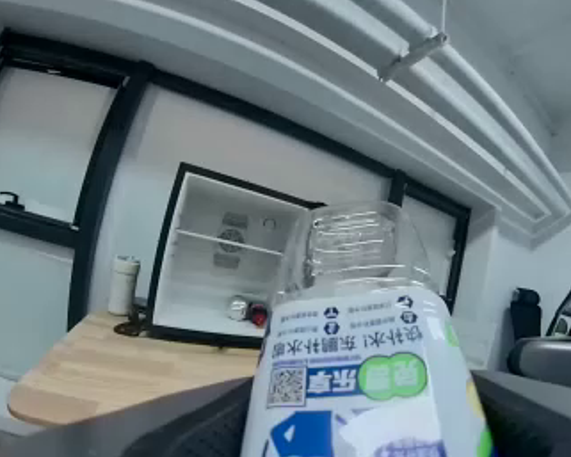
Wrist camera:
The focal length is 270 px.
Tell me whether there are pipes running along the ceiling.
Yes, there are.

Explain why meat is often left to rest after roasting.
Resting lets the juices settle back through the meat, so less is lost when it's sliced.

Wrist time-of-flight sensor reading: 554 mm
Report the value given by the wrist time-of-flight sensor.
554 mm

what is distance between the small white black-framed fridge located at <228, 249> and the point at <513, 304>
255 centimeters

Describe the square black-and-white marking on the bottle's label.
A QR code

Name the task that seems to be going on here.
Putting a bottle in the fridge

